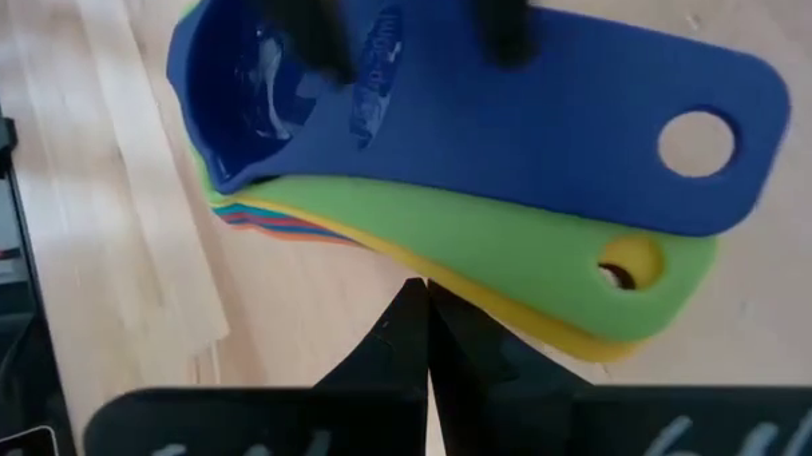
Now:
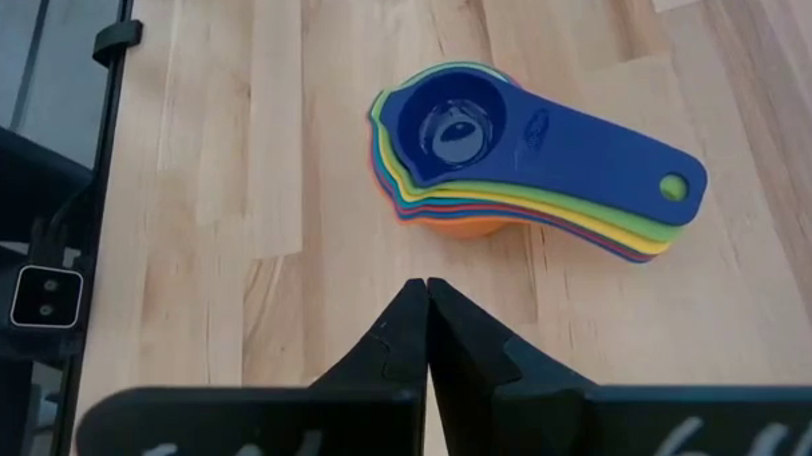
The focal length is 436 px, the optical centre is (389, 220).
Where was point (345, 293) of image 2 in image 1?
[291, 372]
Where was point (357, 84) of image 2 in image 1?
hidden
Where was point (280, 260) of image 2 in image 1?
[213, 349]
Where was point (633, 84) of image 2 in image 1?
out of view
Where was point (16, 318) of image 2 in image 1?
out of view
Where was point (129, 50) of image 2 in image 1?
[12, 153]
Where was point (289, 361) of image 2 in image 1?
out of view
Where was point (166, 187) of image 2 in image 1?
[90, 297]
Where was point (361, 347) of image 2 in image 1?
on the gripper
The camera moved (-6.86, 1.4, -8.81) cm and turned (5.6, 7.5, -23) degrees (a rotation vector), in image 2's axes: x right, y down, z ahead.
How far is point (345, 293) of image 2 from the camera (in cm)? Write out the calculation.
Same point in image 1: (291, 372)
Lens distortion: small
With the camera's turn undone = (291, 372) rotated by (-5.6, -7.5, 23) degrees = (160, 362)
Shift in x = 160 - 345 = -185 px
Pixels from centre = 160 - 389 = -229 px
Depth = (focal length * move right - pixels from centre * move ahead) / shift = (436 * (-6.86) - (-229) * (-8.81)) / (-185) = (-2990.96 - 2017.49) / (-185) = -5008.45 / (-185) = 27.1 cm
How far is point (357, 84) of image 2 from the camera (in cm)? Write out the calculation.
Same point in image 1: hidden, so can't triangulate
Depth ~ 30.8 cm
